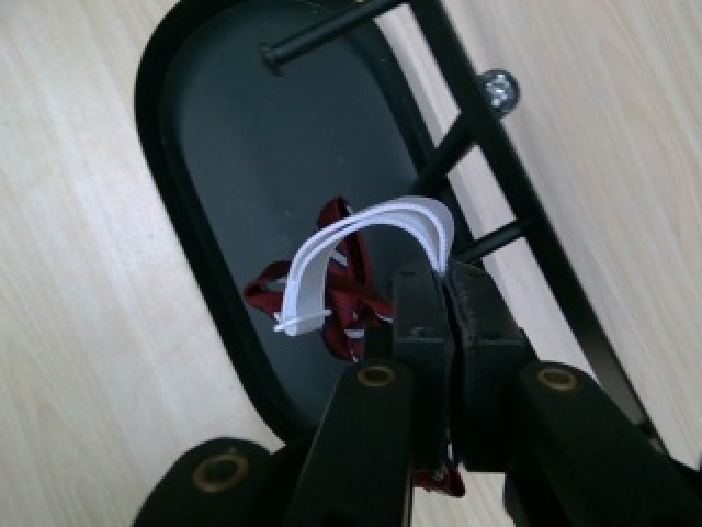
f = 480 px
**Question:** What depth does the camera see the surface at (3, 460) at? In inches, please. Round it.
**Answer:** about 12 inches

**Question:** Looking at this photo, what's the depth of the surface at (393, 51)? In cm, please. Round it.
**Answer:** about 30 centimetres

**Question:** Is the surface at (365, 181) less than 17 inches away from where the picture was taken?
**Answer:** yes

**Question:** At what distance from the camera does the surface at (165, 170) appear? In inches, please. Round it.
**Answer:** about 12 inches

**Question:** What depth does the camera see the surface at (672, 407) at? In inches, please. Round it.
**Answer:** about 12 inches

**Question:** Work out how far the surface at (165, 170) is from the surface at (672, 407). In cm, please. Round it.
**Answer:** about 37 centimetres

